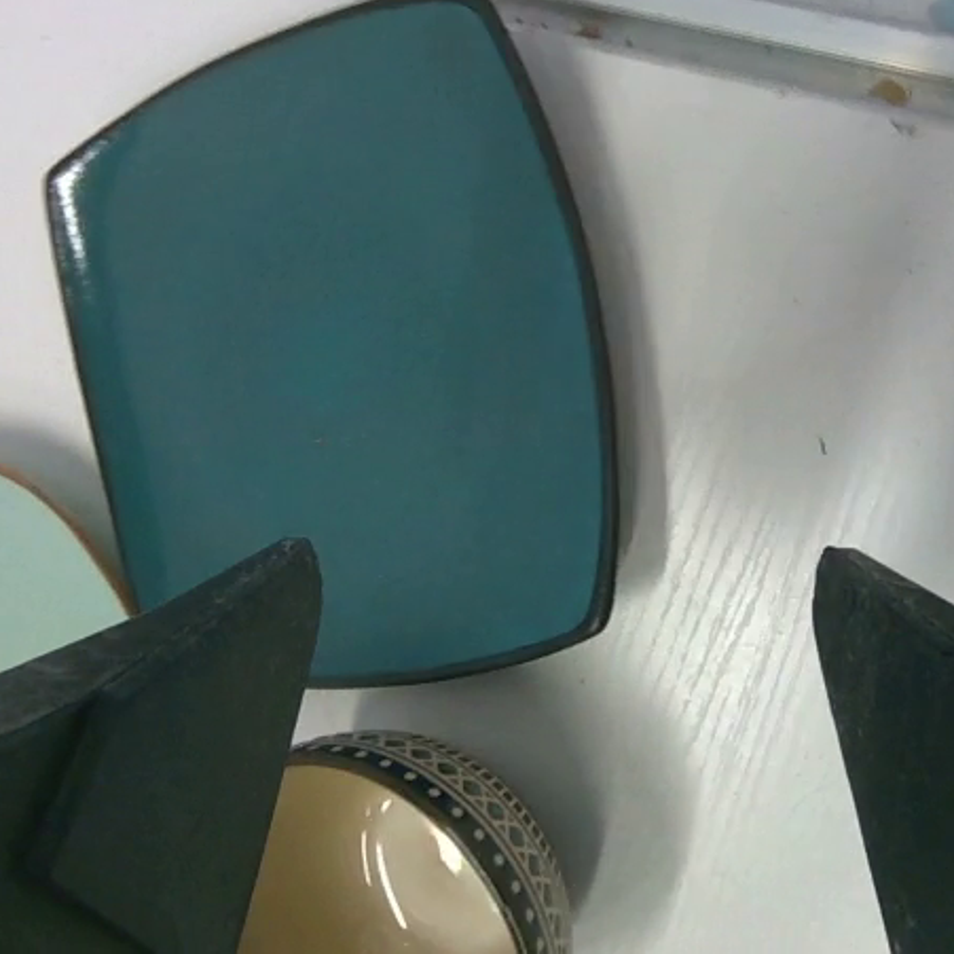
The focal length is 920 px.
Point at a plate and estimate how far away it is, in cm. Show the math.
Location: (324, 261)
Edges: (269, 37), (417, 680)
Apparent size = √((417 − 269)² + (680 − 37)²) = 660 px
Real size ≈ 18.8 cm
Depth = focal length × real size ÷ apparent size = 920 × 18.8 ÷ 660 = 26.2 cm
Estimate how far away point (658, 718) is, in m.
0.257
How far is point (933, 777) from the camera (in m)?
0.099
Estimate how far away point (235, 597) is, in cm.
11.4
